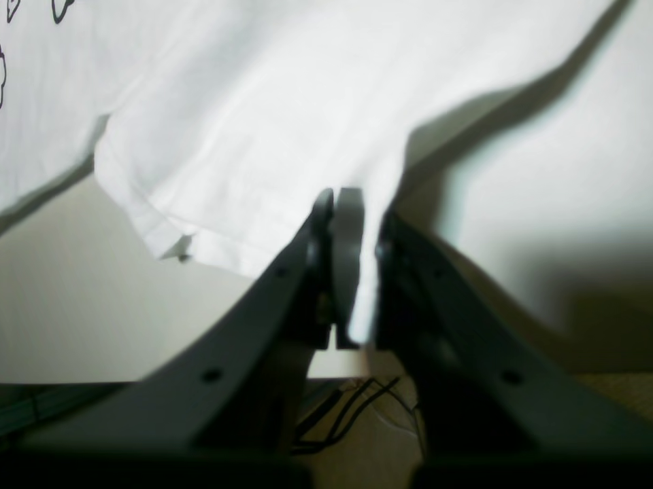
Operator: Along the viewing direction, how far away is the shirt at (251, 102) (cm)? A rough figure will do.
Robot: 13 cm
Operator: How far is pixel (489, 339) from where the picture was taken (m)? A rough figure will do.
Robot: 0.06 m
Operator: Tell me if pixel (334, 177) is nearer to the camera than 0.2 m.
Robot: Yes
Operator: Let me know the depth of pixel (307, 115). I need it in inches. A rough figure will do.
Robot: 5 in
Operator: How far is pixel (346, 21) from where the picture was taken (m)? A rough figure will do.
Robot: 0.12 m
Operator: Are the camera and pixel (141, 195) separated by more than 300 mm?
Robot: No
